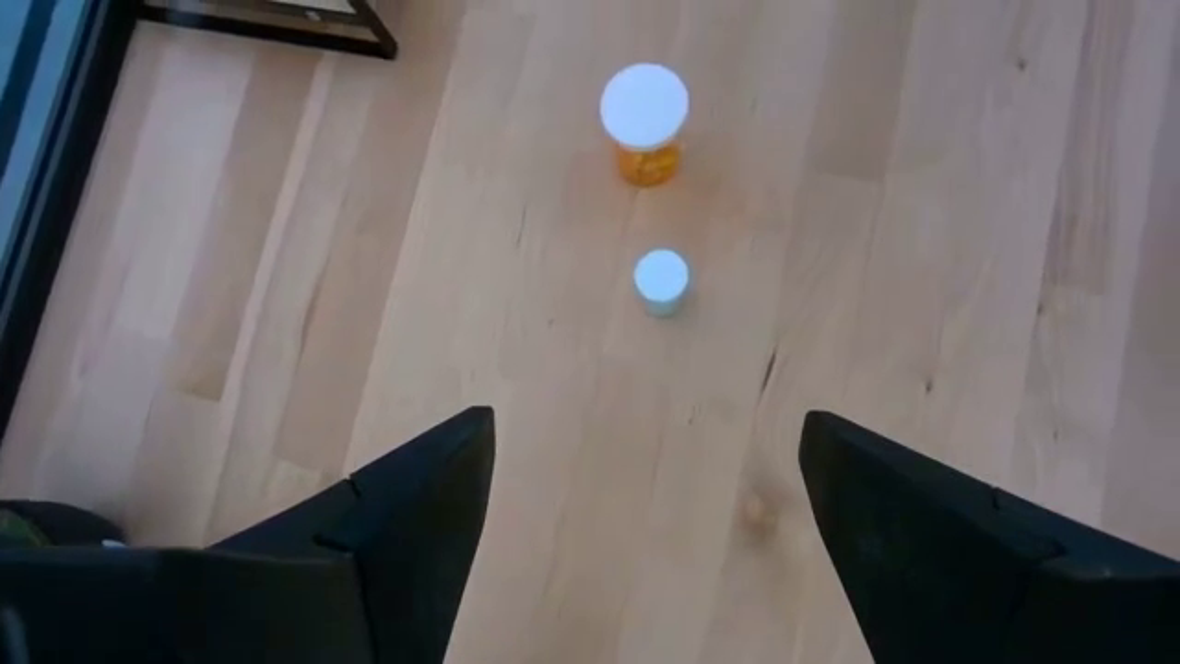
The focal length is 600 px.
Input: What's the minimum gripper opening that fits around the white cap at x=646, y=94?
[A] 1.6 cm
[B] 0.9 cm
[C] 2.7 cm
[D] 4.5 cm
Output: [D]
